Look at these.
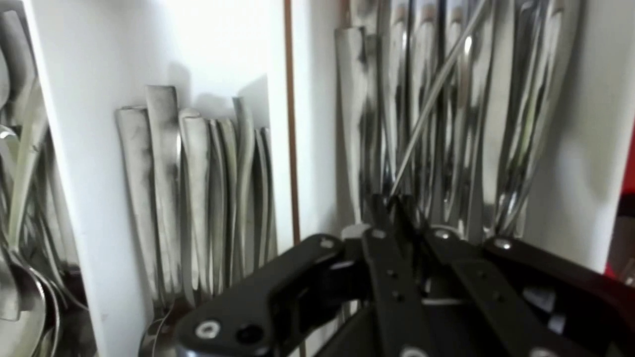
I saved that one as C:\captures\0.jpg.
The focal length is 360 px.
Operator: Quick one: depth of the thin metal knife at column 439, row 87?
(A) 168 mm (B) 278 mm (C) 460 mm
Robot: A
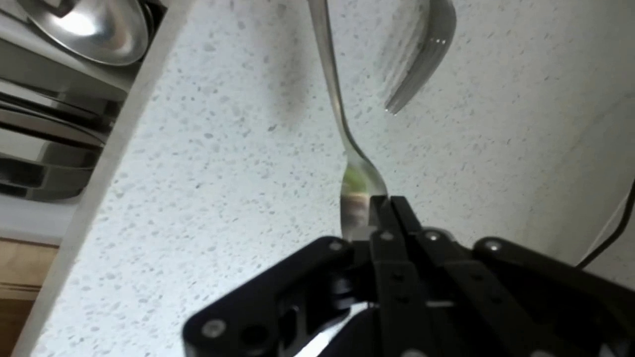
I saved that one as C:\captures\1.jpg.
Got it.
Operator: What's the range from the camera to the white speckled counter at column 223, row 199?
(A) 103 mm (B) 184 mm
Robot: B
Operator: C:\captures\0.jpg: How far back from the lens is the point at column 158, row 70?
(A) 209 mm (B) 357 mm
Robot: A
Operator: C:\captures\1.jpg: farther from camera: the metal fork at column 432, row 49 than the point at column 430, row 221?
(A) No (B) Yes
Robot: A
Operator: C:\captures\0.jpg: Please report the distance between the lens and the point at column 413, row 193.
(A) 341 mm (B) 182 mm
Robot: B
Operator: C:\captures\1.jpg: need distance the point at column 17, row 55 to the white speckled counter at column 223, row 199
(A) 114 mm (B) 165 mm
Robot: B
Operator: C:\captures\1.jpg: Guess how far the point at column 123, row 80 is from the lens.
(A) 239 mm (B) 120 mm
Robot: A
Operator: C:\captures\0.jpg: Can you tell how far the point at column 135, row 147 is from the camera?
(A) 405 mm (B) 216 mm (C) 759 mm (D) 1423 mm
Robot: B
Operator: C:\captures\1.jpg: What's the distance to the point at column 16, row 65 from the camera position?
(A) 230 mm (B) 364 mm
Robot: A
